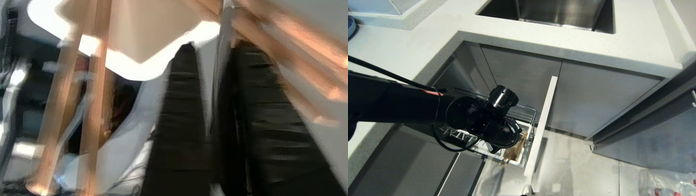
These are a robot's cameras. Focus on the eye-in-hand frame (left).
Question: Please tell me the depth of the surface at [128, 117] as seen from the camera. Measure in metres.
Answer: 0.791

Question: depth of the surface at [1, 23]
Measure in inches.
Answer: 21.3

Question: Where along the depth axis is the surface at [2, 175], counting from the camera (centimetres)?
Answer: 74.1

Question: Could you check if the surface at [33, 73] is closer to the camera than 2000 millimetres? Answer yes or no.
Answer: Yes

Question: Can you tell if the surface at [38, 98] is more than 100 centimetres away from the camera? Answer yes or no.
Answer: No

